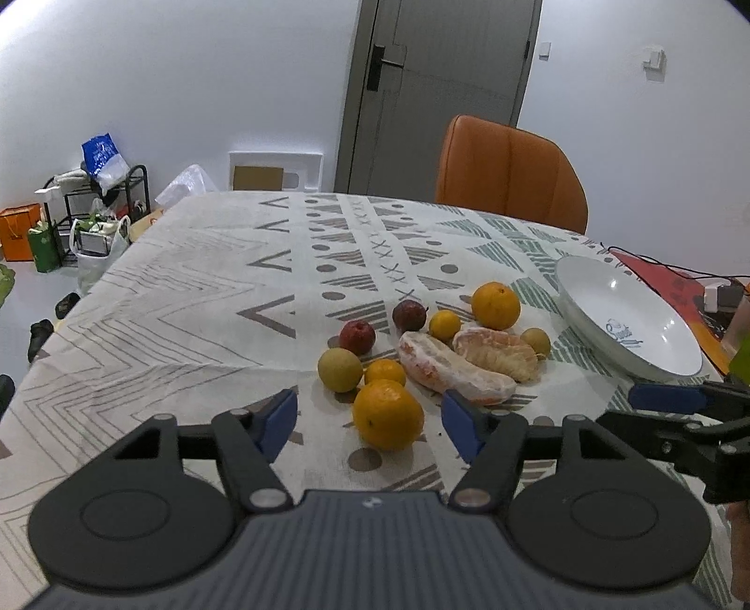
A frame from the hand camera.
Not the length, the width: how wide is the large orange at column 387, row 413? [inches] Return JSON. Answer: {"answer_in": 1.4}
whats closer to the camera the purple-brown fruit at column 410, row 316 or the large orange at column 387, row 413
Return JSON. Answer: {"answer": "large orange"}
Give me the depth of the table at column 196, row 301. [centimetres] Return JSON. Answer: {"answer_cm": 24.8}
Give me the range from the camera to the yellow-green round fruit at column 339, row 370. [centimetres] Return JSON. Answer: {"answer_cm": 20.1}
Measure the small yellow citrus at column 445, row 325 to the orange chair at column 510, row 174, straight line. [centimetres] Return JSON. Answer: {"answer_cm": 70.3}
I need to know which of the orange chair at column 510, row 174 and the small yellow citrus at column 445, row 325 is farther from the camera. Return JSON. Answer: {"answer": "orange chair"}
